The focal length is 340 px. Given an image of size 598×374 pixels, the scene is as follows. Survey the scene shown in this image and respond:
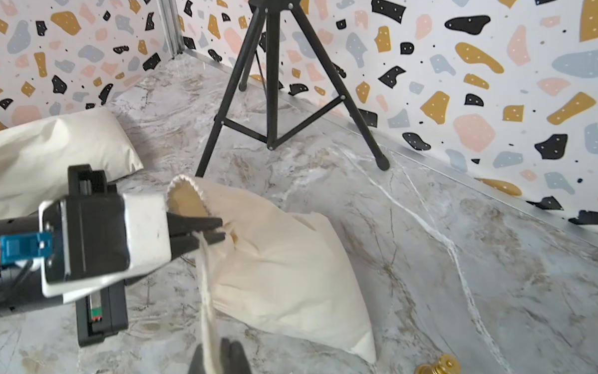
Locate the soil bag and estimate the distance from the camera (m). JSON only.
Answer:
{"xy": [288, 281], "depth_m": 0.361}

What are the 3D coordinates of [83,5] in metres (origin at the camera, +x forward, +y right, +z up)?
(0.613, -0.455, 0.361)

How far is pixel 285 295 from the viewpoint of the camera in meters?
0.360

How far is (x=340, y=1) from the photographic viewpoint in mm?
573

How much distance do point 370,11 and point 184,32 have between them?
0.479 m

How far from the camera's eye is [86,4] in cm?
61.5

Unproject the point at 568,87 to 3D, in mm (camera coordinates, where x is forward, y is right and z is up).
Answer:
(500, 322, 118)

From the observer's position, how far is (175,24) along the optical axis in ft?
2.606

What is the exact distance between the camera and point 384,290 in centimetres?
49.0

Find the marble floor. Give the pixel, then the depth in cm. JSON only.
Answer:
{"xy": [526, 311], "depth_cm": 49.5}

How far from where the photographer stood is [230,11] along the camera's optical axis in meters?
0.684

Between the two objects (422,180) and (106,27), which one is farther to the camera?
(106,27)

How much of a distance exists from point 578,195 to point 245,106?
1.750ft

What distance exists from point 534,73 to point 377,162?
0.714 ft

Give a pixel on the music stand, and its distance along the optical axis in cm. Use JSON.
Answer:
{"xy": [271, 53], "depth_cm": 46.7}

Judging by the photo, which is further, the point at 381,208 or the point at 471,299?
the point at 381,208

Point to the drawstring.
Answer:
(205, 301)

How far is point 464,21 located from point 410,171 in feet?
0.715

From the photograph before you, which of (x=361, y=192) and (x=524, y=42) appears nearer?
(x=524, y=42)

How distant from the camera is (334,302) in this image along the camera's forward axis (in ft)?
1.275

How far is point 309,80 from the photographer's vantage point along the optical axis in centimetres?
70.3
